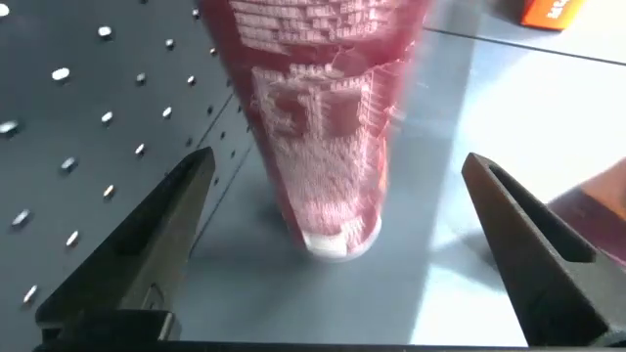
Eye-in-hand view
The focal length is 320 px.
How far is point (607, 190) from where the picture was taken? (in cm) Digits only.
13
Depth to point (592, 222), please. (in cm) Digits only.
14
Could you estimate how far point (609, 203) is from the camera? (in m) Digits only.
0.13
